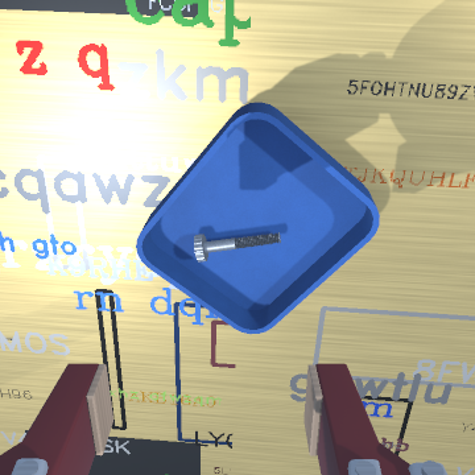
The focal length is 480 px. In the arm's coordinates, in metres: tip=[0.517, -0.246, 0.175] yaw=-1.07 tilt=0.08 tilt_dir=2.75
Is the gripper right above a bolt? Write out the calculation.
Bolt: pixel (230, 244)
Where the gripper would land: (233, 228)
Error right in the image: about 0.000 m
Error up in the image: about -0.004 m
Image right, in the arm's axes = (cos(yaw), sin(yaw)) = (cos(-1.07), sin(-1.07)) = (0.480, -0.877)
Image up, in the arm's axes = (-sin(yaw), cos(yaw)) = (0.877, 0.480)
Move = error right * image right + error up * image up = 0.000 * (0.480, -0.877) + (-0.004) * (0.877, 0.480) = (-0.004, -0.002) m
Goal = tip + move = (0.517, -0.246) + (-0.004, -0.002) = (0.513, -0.248) m
Distance to move = sqrt((-0.004)^2 + (-0.002)^2) = 0.004 m
Lined up (within 0.02 m)? 0.004 < 0.02, so yes
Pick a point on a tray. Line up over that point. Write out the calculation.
Tray: pixel (255, 205)
Where the gripper would land: (233, 228)
Error right in the image: about 0.012 m
Error up in the image: about 0.013 m
Image right, in the arm's axes = (cos(yaw), sin(yaw)) = (cos(-1.07), sin(-1.07)) = (0.480, -0.877)
Image up, in the arm's axes = (-sin(yaw), cos(yaw)) = (0.877, 0.480)
Move = error right * image right + error up * image up = 0.012 * (0.480, -0.877) + 0.013 * (0.877, 0.480) = (0.017, -0.004) m
Goal = tip + move = (0.517, -0.246) + (0.017, -0.004) = (0.534, -0.250) m
Distance to move = sqrt(0.017^2 + (-0.004)^2) = 0.017 m
Lined up to begin with (within 0.02 m)? 0.017 < 0.02, so yes
